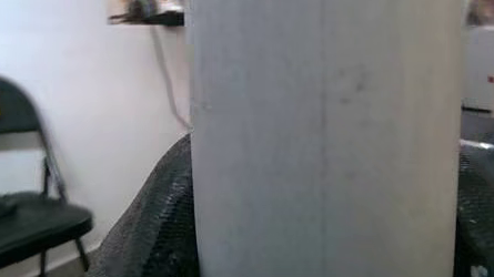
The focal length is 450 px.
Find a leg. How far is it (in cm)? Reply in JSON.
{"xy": [326, 98], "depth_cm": 5.4}
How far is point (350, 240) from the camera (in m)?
0.055
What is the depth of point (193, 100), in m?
0.062
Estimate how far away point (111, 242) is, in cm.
6.3
